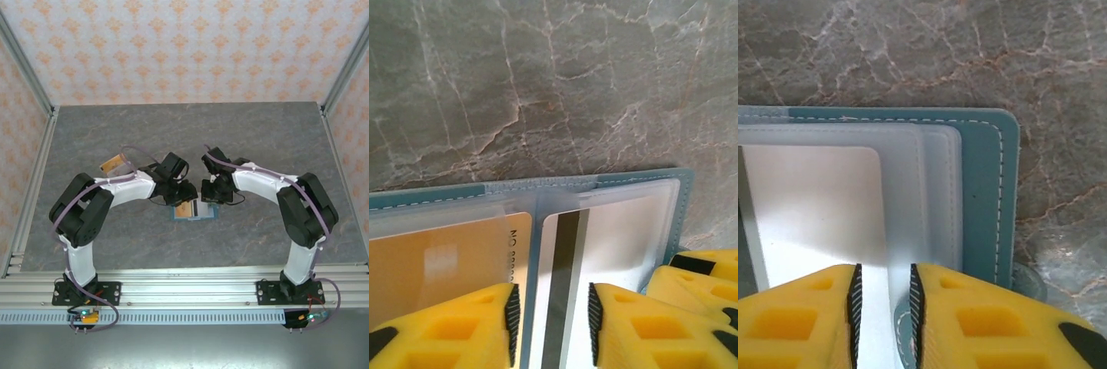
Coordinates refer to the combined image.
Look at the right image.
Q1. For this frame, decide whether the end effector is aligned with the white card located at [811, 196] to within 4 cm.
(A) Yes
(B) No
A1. (A) Yes

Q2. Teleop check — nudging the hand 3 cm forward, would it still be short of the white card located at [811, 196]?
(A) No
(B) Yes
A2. (A) No

